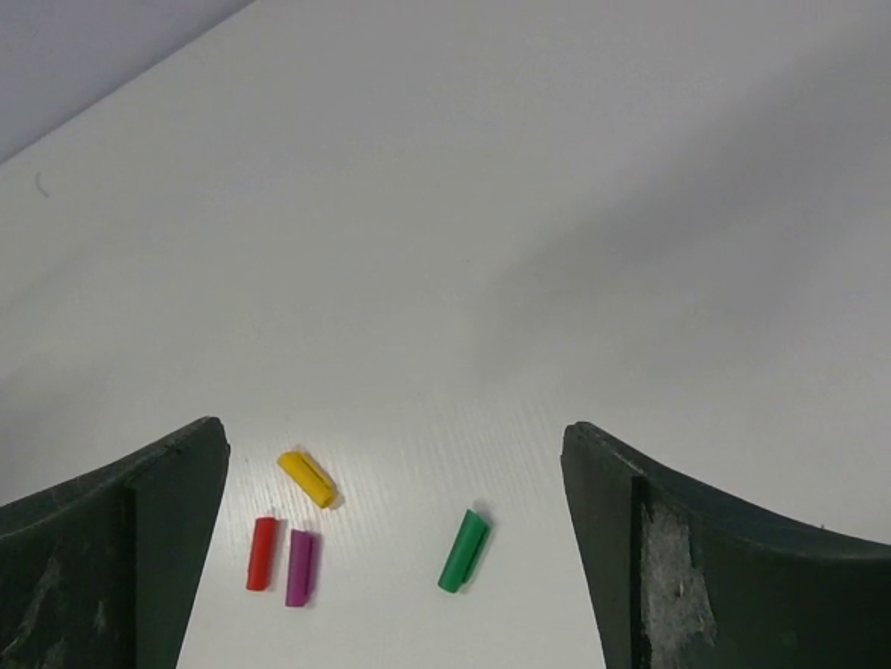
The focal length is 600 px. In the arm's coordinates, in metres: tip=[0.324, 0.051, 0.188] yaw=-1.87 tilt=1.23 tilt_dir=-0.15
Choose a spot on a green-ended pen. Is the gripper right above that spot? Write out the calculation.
Green-ended pen: at (475, 530)
Going straight down, the gripper lands at: (542, 493)
Error right in the picture: about -0.034 m
Error up in the picture: about -0.019 m
Picture right, in the arm's axes = (cos(yaw), sin(yaw)) = (cos(-1.87), sin(-1.87)) = (-0.295, -0.956)
Picture up, in the arm's axes = (-sin(yaw), cos(yaw)) = (0.956, -0.295)
Move = error right * picture right + error up * picture up = -0.034 * (-0.295, -0.956) + (-0.019) * (0.956, -0.295) = (-0.008, 0.038) m
New position = tip + move = (0.324, 0.051) + (-0.008, 0.038) = (0.316, 0.089) m
Distance to move = sqrt((-0.008)^2 + 0.038^2) = 0.039 m
Lined up (within 0.02 m)? 0.039 >= 0.02, so no
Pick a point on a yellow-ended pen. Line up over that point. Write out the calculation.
Yellow-ended pen: at (296, 463)
Going straight down, the gripper lands at: (542, 493)
Error right in the picture: about -0.141 m
Error up in the picture: about 0.020 m
Picture right, in the arm's axes = (cos(yaw), sin(yaw)) = (cos(-1.87), sin(-1.87)) = (-0.295, -0.956)
Picture up, in the arm's axes = (-sin(yaw), cos(yaw)) = (0.956, -0.295)
Move = error right * picture right + error up * picture up = -0.141 * (-0.295, -0.956) + 0.020 * (0.956, -0.295) = (0.061, 0.129) m
New position = tip + move = (0.324, 0.051) + (0.061, 0.129) = (0.385, 0.180) m
Distance to move = sqrt(0.061^2 + 0.129^2) = 0.143 m
Lined up before the move (within 0.02 m)? 0.143 >= 0.02, so no
